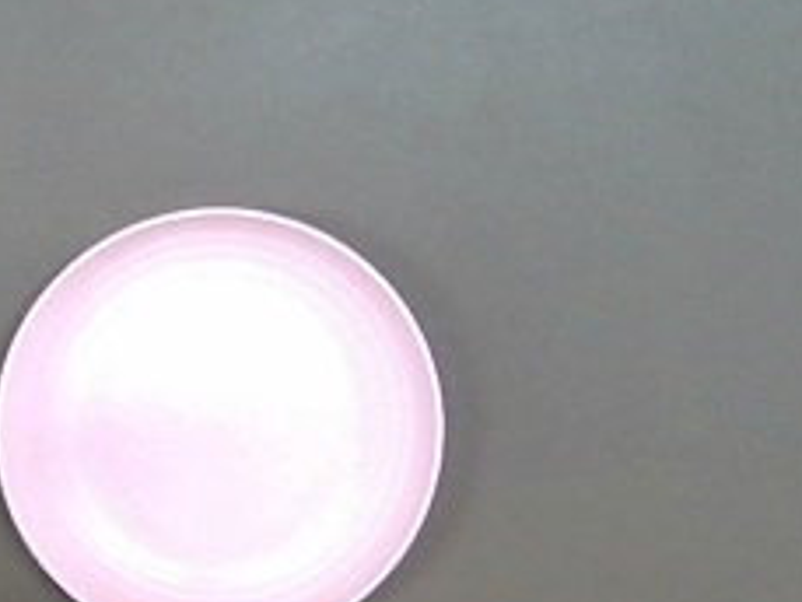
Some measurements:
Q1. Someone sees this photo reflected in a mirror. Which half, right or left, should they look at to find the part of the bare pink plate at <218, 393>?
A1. right

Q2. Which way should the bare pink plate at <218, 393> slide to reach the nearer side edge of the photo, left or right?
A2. left

